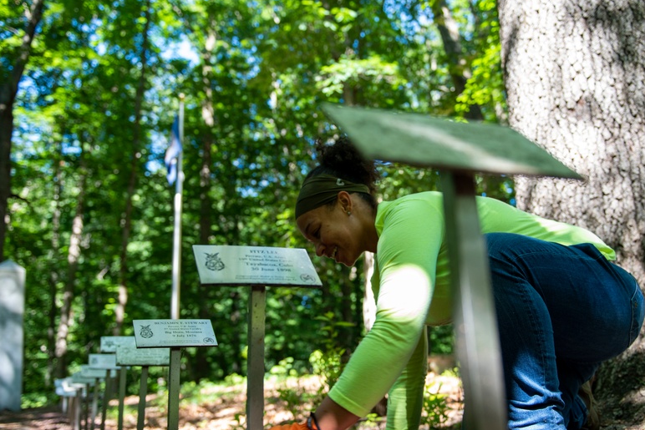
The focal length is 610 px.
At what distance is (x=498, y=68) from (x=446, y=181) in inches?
311

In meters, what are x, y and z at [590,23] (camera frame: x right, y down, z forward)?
(1.35, -0.96, 3.01)

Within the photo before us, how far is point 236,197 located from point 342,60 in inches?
406

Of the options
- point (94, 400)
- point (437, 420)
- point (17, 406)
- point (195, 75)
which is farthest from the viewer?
point (195, 75)

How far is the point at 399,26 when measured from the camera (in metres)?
12.3

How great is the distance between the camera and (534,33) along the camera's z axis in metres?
3.21

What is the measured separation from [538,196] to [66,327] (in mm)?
16730

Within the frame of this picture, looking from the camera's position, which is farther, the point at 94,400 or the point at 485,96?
the point at 485,96

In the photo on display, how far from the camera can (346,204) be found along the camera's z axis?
7.28 feet

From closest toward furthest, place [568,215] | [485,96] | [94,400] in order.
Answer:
[568,215]
[94,400]
[485,96]

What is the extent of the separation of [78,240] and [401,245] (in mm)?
17205

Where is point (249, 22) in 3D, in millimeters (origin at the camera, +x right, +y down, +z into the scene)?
(-2050, -5408, 17157)

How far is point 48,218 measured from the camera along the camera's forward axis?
23041mm

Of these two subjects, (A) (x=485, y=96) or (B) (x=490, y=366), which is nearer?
(B) (x=490, y=366)

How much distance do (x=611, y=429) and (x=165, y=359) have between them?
243cm

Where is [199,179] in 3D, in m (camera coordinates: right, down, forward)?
(-3.58, -1.02, 17.84)

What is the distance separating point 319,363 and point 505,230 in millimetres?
3887

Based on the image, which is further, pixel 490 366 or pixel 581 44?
pixel 581 44

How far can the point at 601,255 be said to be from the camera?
76.4 inches

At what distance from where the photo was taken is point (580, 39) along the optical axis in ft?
9.92

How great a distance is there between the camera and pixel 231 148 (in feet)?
57.5

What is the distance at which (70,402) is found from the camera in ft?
27.9

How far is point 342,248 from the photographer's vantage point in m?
2.24
